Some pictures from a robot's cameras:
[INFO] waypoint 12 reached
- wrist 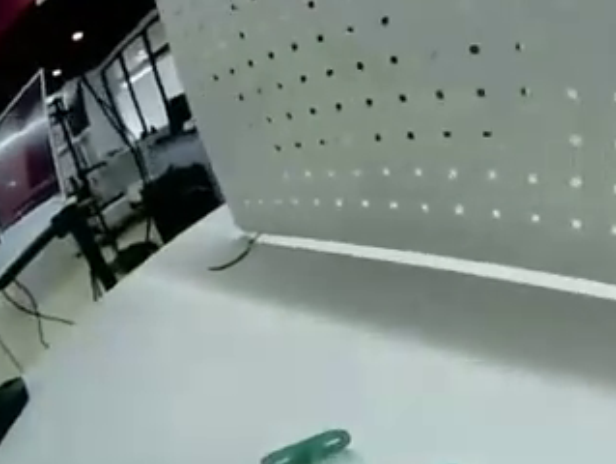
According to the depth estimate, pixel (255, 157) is 36.9 centimeters from the camera.
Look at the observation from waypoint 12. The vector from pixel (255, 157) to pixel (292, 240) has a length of 9.3 centimeters.
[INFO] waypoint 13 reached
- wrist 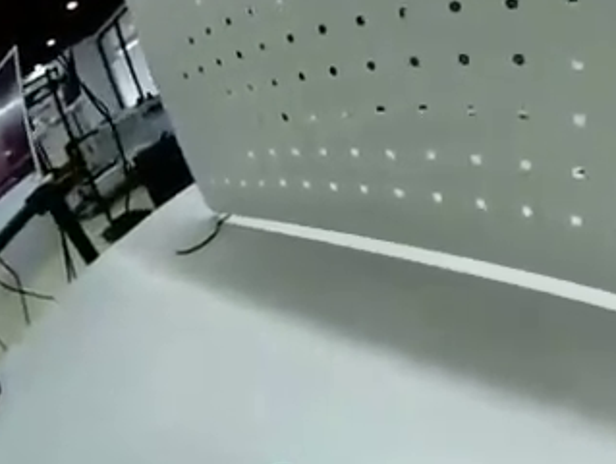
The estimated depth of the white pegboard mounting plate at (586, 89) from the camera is 13.1 centimeters.
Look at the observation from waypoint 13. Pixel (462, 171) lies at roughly 19.8 centimeters from the camera.
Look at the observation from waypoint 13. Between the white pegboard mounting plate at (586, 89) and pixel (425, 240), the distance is 13.5 centimeters.
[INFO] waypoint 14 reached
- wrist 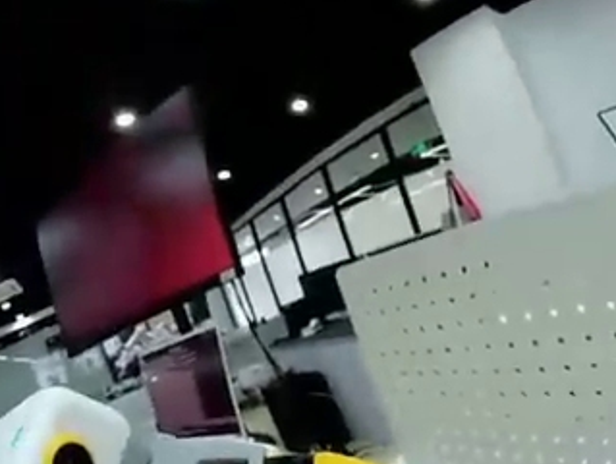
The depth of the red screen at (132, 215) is 73.7 centimeters.
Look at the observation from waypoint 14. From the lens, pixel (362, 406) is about 226.1 centimeters away.
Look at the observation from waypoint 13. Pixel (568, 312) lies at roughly 17.7 centimeters from the camera.
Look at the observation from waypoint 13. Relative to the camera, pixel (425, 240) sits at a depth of 24.2 centimeters.
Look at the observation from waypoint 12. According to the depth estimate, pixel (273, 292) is 33.7 centimeters from the camera.
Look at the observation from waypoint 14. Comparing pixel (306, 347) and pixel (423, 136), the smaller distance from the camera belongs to pixel (306, 347).
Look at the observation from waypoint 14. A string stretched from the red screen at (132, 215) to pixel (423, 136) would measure 342.2 centimeters.
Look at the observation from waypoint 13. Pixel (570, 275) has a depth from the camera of 18.0 centimeters.
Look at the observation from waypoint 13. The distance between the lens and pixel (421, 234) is 24.2 centimeters.
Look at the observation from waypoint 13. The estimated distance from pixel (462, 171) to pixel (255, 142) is 16.2 centimeters.
